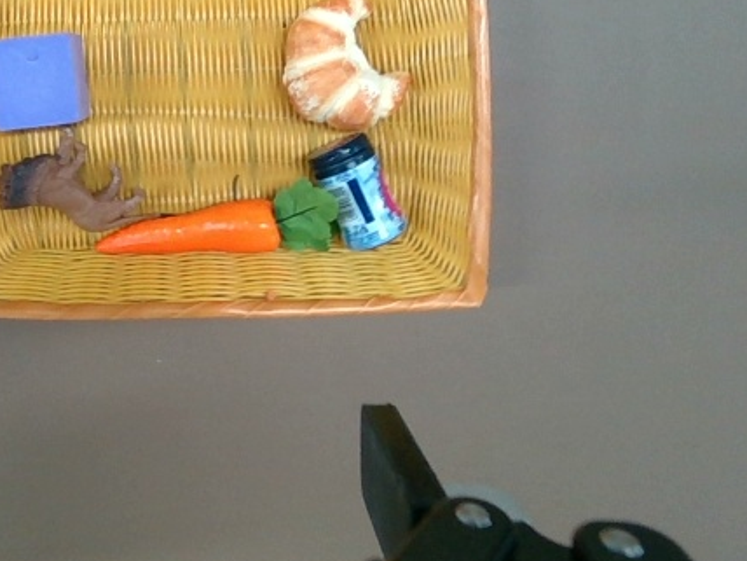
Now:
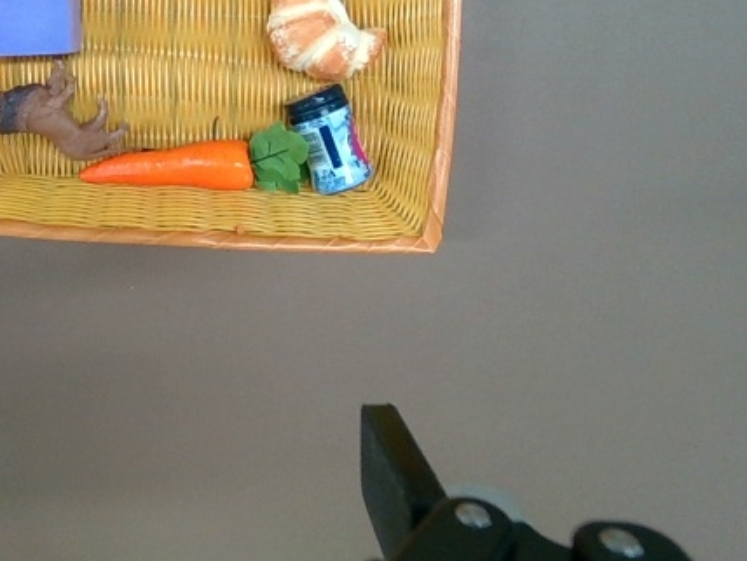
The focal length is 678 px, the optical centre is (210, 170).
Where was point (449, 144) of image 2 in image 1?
[487, 189]
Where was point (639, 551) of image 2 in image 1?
on the gripper
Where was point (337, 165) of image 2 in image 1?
[369, 219]
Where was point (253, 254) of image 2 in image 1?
[285, 318]
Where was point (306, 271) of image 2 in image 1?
[343, 333]
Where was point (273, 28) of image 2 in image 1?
[290, 80]
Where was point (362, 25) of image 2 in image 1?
[382, 69]
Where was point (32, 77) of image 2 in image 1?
[40, 148]
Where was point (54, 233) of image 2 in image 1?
[73, 312]
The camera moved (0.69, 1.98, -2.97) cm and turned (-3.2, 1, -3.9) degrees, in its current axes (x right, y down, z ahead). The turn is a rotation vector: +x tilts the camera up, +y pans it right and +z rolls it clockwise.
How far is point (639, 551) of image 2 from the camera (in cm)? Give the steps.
In image 1: it moves with the camera, so can't triangulate
Estimated depth ≈ 9.2 cm
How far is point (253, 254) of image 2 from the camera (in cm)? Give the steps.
In image 1: (285, 318)
Lens distortion: small
Without the rotation = (285, 318) rotated by (3.2, -1, 3.9) degrees = (263, 283)
Shift in y = 283 − 254 = 29 px
Pixels from centre = 283 − 170 = 113 px
Depth = (focal length × move down − pixels from centre × move ahead) ÷ shift = (678 × 1.98 − 113 × (-2.97)) ÷ 29 = (1342.44 − (-335.61)) ÷ 29 = 1678.05 ÷ 29 = 57.9 cm
